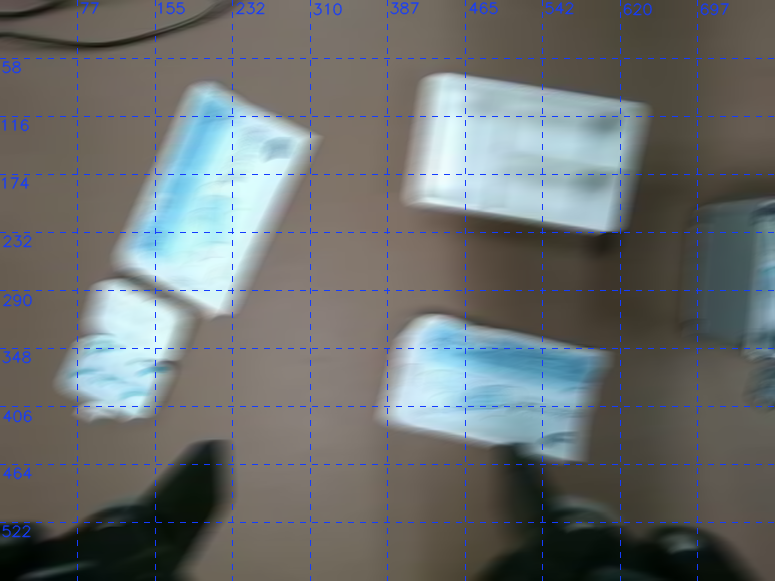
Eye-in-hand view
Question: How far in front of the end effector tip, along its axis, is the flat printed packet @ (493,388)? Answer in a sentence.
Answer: Along the gripper's pointing direction, the flat printed packet @ (493,388) lies ahead of the fingertips by 40.6 cm.

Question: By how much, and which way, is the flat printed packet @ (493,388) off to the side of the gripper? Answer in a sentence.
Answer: Lining my fingers up with the flat printed packet @ (493,388) takes a sideways move of 12.7 cm right.

